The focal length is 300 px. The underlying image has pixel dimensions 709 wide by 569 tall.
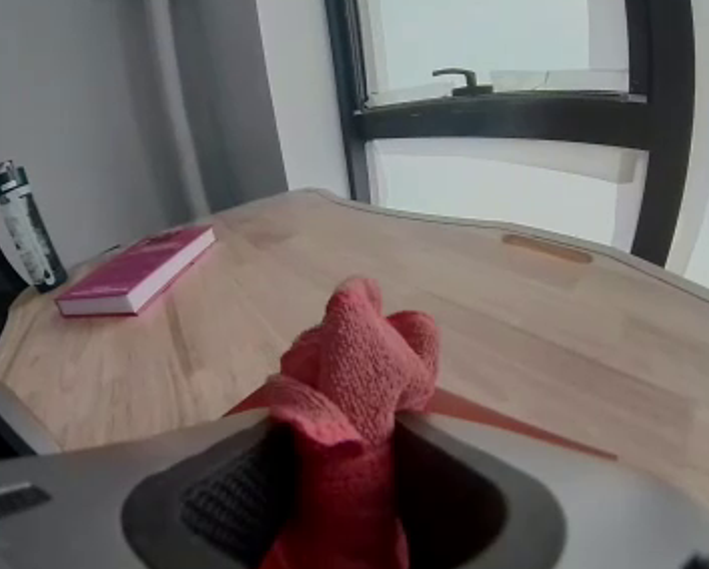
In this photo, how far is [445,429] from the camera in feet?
0.264

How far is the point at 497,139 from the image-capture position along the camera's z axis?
672 millimetres

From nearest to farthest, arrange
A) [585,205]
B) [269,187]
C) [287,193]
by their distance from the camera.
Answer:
[585,205]
[287,193]
[269,187]

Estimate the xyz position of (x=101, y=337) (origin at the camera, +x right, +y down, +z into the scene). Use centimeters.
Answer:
(-28.8, 6.5, 28.3)

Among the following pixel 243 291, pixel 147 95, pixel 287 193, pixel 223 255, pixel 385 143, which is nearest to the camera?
pixel 243 291

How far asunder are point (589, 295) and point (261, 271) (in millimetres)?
372

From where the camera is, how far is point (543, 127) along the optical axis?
55.7 cm

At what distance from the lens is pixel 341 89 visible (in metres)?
0.910

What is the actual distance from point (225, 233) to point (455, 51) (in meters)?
0.758

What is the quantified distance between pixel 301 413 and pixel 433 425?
0.038 metres

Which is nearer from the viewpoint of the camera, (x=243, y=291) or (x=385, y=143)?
(x=243, y=291)

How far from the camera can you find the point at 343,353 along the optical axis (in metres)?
0.088

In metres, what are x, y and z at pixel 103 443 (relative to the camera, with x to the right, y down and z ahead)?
(-0.177, 0.117, 0.165)

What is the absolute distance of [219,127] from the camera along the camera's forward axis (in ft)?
4.306

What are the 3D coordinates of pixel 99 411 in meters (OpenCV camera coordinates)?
(-0.203, 0.106, 0.191)

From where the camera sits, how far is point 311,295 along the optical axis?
316mm

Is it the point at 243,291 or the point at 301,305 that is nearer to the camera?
the point at 301,305

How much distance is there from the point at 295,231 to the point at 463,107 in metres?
0.553

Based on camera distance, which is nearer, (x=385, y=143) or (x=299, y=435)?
(x=299, y=435)

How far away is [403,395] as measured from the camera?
0.092m

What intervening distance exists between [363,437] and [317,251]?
352 mm

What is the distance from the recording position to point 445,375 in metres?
0.201

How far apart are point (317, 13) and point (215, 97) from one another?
0.696 meters
